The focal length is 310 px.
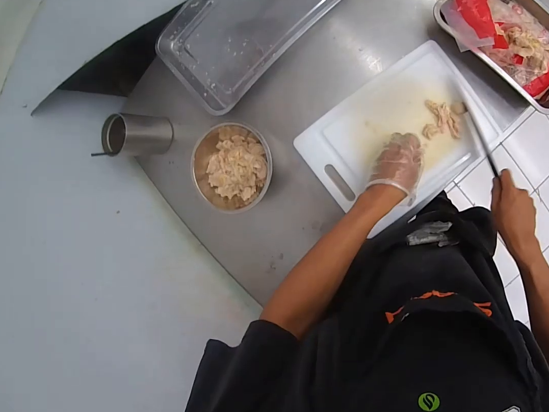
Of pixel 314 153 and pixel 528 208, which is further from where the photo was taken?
pixel 314 153

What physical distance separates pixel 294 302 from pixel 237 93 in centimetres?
44.7

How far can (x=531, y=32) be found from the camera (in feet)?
1.293

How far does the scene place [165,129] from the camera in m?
0.706

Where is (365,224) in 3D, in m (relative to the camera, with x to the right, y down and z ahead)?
(0.133, 0.028, 0.446)

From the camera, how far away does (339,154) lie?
23.00 inches

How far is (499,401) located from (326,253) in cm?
29.9

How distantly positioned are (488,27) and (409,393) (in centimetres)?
56.0

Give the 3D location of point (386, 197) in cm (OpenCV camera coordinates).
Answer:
(17.1, -1.3, 45.9)

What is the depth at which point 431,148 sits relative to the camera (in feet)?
1.701

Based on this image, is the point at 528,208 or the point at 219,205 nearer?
the point at 528,208

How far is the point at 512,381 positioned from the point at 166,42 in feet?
2.743

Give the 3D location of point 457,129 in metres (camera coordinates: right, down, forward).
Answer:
(0.334, -0.148, 0.500)

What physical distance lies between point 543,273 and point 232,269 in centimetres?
63.9

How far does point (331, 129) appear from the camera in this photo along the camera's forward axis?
58.1 cm

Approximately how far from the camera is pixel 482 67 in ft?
1.553

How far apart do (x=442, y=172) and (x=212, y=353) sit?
19.75 inches

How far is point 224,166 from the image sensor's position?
613mm

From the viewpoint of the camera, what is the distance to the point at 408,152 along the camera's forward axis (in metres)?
0.472

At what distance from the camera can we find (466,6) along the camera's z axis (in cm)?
40.0
